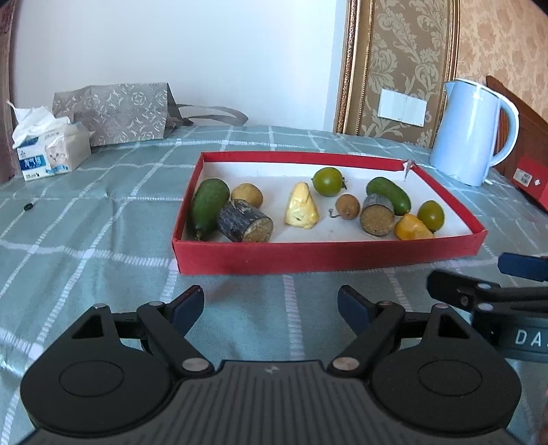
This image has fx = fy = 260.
Please report the distance between the lens and point (124, 121).
(A) 1.358 m
(B) 2.427 m
(C) 0.760 m
(D) 0.426 m
Answer: D
Tell me which of point (343, 282) and point (131, 355) is more distant from the lens.
(A) point (343, 282)
(B) point (131, 355)
Answer: A
Could you estimate how far point (115, 303) is from the camera?
(A) 0.155 m
(B) 0.079 m
Answer: A
Report the depth value at point (301, 237).
(A) 0.063 m
(B) 0.122 m
(C) 0.460 m
(D) 0.236 m
Answer: D
